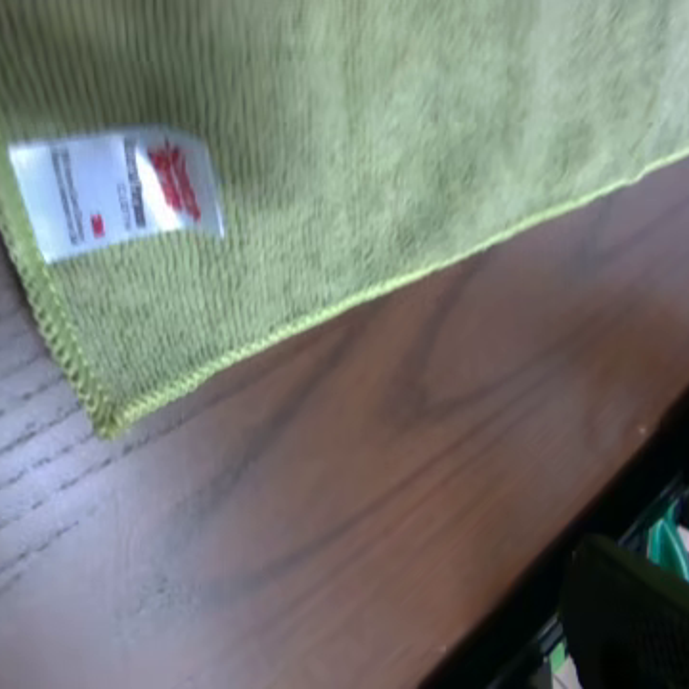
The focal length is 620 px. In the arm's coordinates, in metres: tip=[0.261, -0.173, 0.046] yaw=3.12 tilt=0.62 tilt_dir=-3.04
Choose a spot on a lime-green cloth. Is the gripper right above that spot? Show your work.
Lime-green cloth: at (412, 123)
Where the gripper would land: (113, 417)
Error right in the picture ≈ 0.087 m
Error up in the picture ≈ 0.060 m
Picture right, in the arm's axes = (cos(yaw), sin(yaw)) = (cos(3.12), sin(3.12)) = (-1.000, 0.022)
Picture up, in the arm's axes = (-sin(yaw), cos(yaw)) = (-0.022, -1.000)
Move = error right × picture right + error up × picture up = 0.087 × (-1.000, 0.022) + 0.060 × (-0.022, -1.000) = (-0.088, -0.058) m
Target = tip + move = (0.261, -0.173) + (-0.088, -0.058) = (0.173, -0.231) m
Length of the move = √((-0.088)² + (-0.058)²) = 0.105 m
Lined up (within 0.02 m)? 0.105 ≥ 0.02, so no
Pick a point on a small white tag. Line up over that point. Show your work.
Small white tag: at (115, 184)
Where the gripper would land: (113, 417)
Error right in the picture ≈ 0.005 m
Error up in the picture ≈ 0.050 m
Picture right, in the arm's axes = (cos(yaw), sin(yaw)) = (cos(3.12), sin(3.12)) = (-1.000, 0.022)
Picture up, in the arm's axes = (-sin(yaw), cos(yaw)) = (-0.022, -1.000)
Move = error right × picture right + error up × picture up = 0.005 × (-1.000, 0.022) + 0.050 × (-0.022, -1.000) = (-0.006, -0.050) m
Target = tip + move = (0.261, -0.173) + (-0.006, -0.050) = (0.255, -0.223) m
Length of the move = √((-0.006)² + (-0.050)²) = 0.050 m
Already lined up (within 0.02 m)? 0.050 ≥ 0.02, so no
